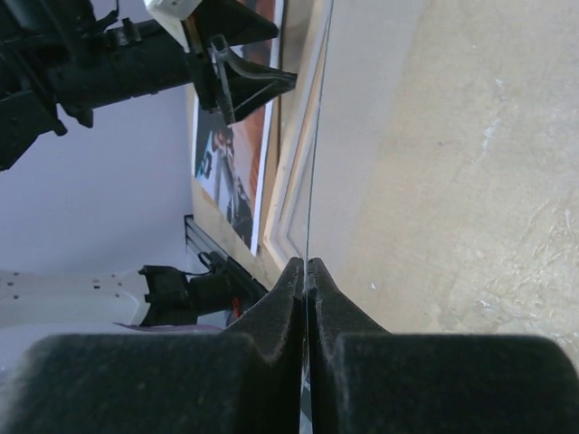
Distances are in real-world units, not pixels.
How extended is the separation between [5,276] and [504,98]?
53.1 cm

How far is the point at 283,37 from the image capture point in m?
0.42

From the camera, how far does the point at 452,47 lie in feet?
0.79

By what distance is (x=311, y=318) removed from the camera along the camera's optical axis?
9.0 cm

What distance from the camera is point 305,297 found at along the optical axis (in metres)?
0.10

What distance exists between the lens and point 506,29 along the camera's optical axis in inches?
8.21

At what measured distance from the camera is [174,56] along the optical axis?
12.78 inches

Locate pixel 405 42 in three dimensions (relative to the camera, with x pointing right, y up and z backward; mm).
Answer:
(82, 123, -274)

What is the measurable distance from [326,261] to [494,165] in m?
0.21

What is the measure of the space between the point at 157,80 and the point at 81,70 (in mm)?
56

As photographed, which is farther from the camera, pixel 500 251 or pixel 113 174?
pixel 113 174

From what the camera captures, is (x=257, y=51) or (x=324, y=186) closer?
(x=324, y=186)

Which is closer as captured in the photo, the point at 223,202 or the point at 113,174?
the point at 223,202

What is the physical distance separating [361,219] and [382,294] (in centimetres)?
6.7

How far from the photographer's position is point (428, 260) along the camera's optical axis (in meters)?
0.28

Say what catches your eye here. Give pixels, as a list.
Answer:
- glass pane (322,137)

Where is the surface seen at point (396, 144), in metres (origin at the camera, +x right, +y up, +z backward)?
(0.081, 0.055, -0.293)

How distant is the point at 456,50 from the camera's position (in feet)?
0.78
